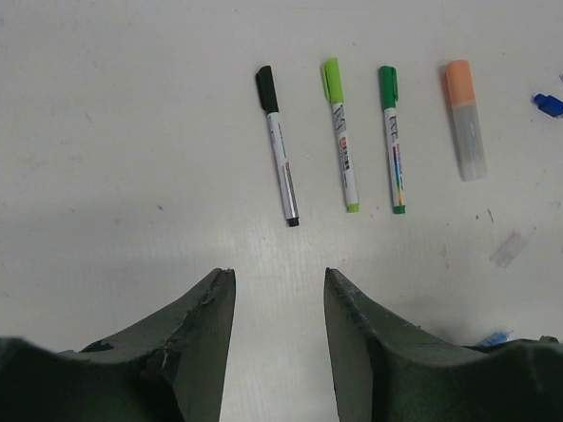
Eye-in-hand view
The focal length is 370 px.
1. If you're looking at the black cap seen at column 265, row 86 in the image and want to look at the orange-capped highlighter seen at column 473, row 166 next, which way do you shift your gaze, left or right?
right
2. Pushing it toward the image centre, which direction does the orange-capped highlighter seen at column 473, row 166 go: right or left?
left
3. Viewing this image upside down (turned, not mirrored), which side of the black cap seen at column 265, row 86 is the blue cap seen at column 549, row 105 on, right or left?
left
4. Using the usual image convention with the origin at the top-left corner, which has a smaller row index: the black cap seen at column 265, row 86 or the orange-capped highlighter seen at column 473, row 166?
the black cap
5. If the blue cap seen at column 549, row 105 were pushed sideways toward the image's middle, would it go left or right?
left
